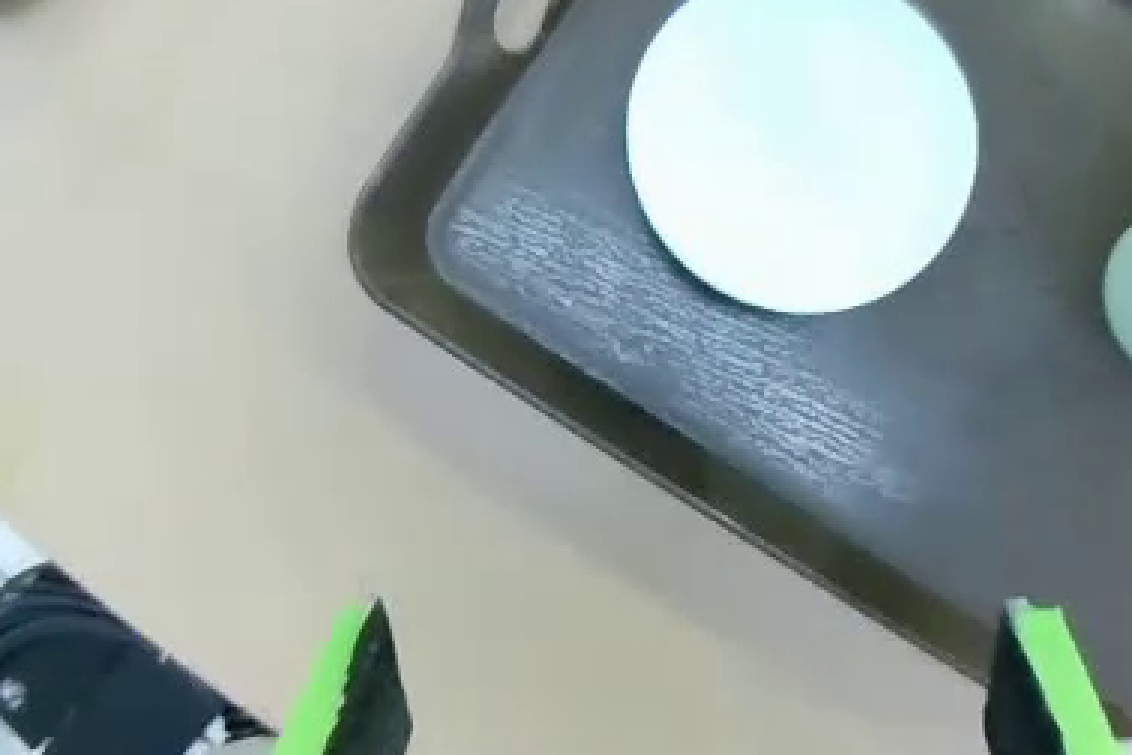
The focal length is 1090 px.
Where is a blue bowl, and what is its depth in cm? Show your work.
Position in the image: (801, 139)
Edges: (627, 137), (977, 137)
Span in the image = 977 - 627 = 350 px
Actual span ≈ 11.3 cm
Distance = focal length · actual span / span in the image = 1090 · 11.3 / 350 = 35.2 cm
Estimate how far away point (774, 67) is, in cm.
33.8
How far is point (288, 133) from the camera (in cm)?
38.6
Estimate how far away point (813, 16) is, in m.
0.34
